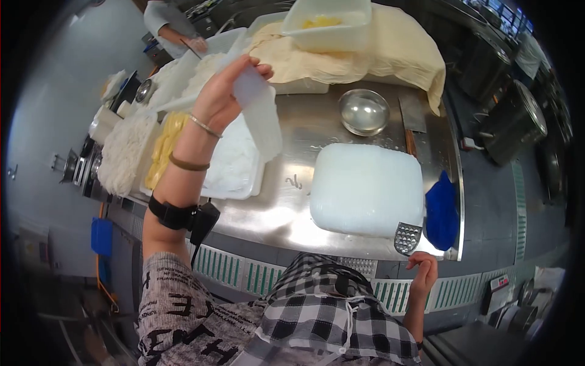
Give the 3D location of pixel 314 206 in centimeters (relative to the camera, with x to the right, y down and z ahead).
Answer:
(5.9, 6.1, 50.1)

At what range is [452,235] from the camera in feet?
1.388

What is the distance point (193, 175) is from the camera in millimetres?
230

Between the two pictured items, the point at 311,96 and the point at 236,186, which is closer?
the point at 236,186

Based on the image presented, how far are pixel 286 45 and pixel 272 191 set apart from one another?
51.7cm

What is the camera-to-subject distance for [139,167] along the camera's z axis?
22.87 inches

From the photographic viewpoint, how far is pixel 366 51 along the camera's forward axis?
467mm

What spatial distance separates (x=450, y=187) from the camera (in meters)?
0.475

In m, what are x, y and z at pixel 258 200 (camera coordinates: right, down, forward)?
(-0.112, 0.057, 0.617)

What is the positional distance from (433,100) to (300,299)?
82.0 centimetres

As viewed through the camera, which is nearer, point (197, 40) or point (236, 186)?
point (236, 186)

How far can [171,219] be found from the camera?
22.1 cm

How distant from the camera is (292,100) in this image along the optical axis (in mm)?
648

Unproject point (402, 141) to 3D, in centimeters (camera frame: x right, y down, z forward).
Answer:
(38.1, -14.5, 56.1)

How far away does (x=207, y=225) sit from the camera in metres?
0.261

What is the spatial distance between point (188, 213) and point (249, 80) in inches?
8.47

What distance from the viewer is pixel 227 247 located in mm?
1331

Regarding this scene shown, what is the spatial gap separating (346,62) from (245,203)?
588mm

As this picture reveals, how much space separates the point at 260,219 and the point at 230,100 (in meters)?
0.430

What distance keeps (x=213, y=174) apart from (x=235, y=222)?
0.583ft
